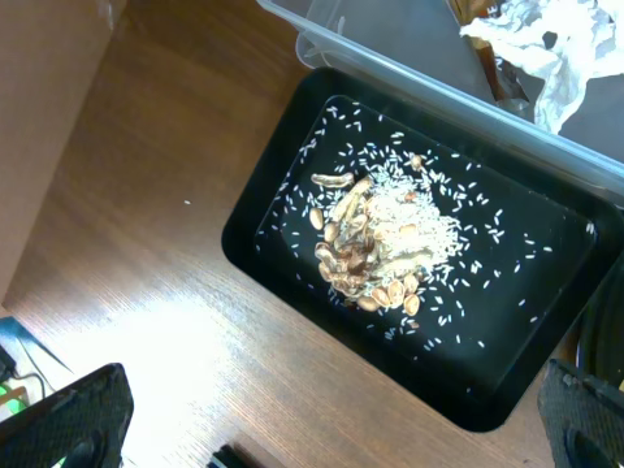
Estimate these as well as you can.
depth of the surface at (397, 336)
35.5 centimeters
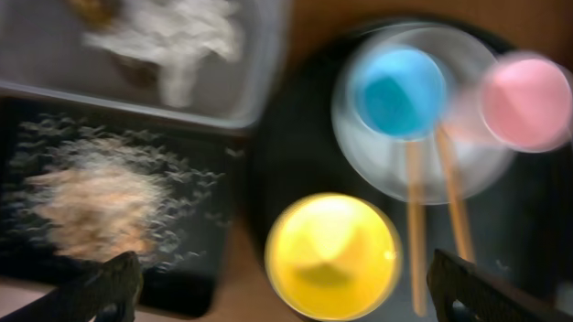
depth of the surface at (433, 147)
32.1 centimeters
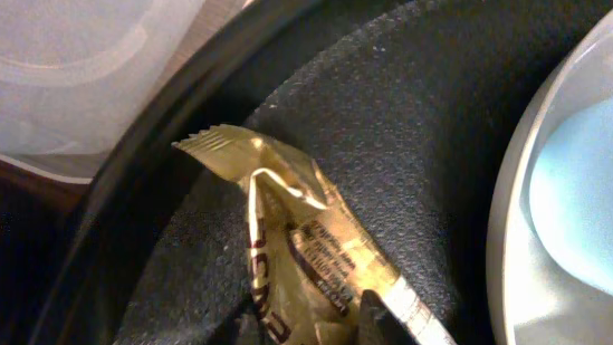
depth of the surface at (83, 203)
8.5 centimeters
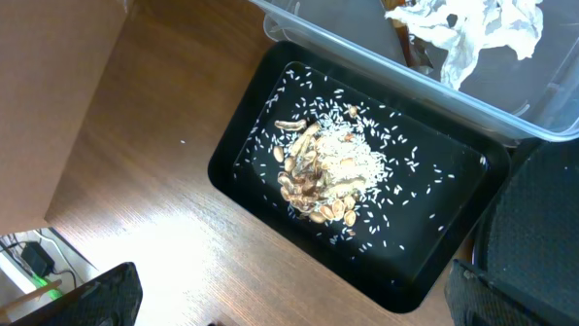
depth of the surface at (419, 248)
32.8 centimeters
